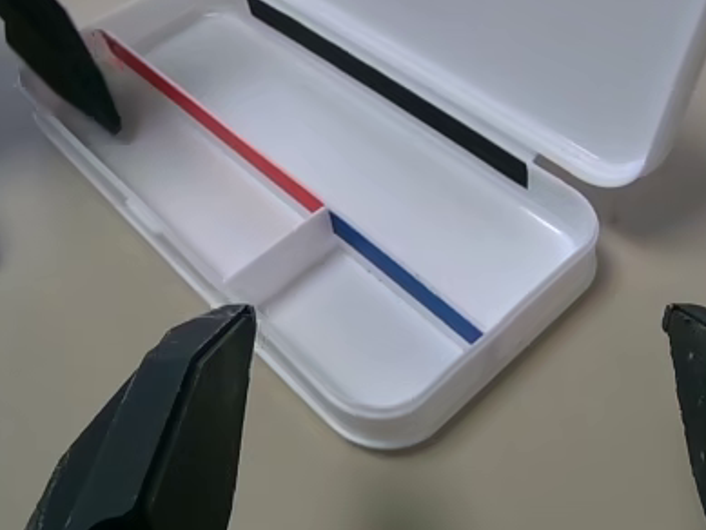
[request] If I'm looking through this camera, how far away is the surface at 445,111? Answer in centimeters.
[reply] Roughly 22.7 cm.
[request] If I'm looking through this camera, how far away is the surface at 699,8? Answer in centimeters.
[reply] Roughly 16.7 cm.
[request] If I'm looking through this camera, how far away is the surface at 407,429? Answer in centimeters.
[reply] Roughly 16.5 cm.
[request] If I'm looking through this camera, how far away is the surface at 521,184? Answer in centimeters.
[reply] Roughly 20.9 cm.
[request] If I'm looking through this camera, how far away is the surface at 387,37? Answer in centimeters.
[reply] Roughly 24.4 cm.
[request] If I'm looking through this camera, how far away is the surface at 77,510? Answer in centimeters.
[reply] Roughly 7.8 cm.
